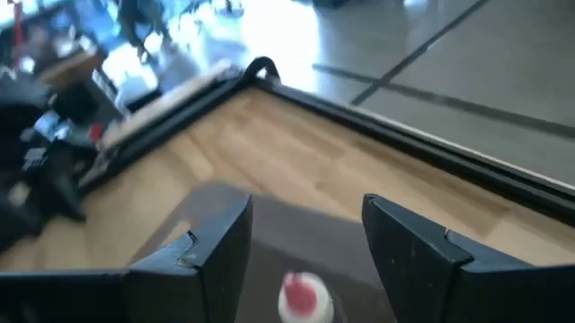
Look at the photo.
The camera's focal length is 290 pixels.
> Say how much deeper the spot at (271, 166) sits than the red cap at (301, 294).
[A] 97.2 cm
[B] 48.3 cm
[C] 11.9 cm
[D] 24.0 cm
D
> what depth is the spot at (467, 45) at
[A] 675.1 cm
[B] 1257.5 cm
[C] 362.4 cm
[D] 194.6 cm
D
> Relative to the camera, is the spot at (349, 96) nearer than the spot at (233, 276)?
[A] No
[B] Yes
A
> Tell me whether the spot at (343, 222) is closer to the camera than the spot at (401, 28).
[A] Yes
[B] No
A
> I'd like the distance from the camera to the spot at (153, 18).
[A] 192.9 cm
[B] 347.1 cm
B
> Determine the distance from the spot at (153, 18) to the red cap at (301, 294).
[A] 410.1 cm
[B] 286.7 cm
A
